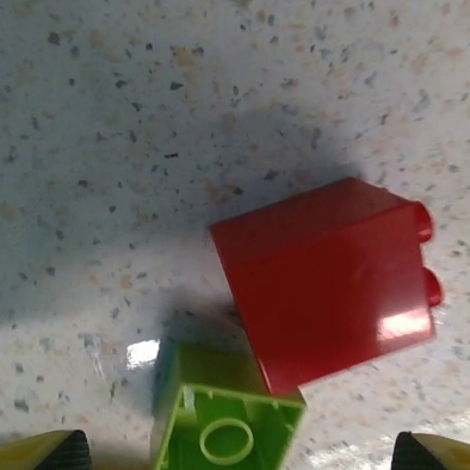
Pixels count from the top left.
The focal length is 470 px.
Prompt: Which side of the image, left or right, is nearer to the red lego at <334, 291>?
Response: right

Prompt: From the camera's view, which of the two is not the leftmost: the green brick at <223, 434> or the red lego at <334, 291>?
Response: the red lego

